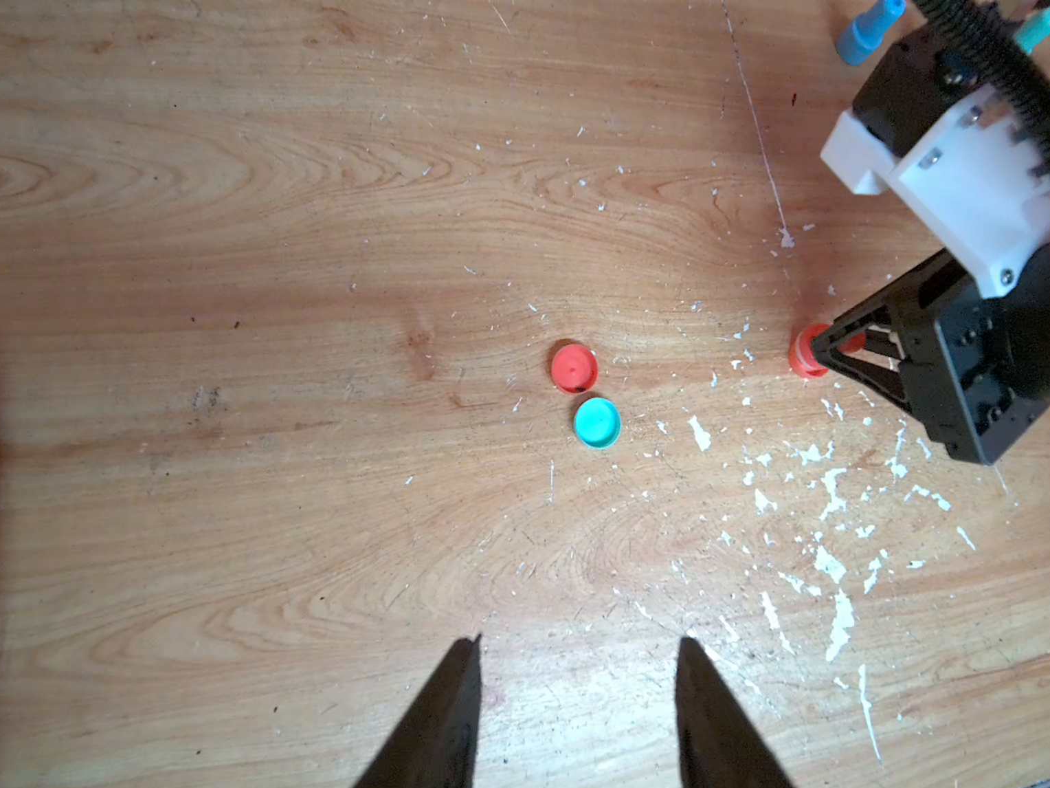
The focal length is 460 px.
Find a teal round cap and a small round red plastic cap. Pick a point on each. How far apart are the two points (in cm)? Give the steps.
Teal round cap: pixel (595, 417), depth ≈ 25.8 cm
Small round red plastic cap: pixel (572, 362), depth ≈ 26.0 cm
Gap across the image ≈ 3.1 cm
Depth gap = 26.0 - 25.8 = 0.2 cm
Distance = sqrt(gap across the image^2 + depth gap^2) = sqrt(3.1^2 + 0.2^2) = 3.1 cm
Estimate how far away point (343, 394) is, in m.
0.24
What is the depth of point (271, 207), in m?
0.24
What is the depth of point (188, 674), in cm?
20.7
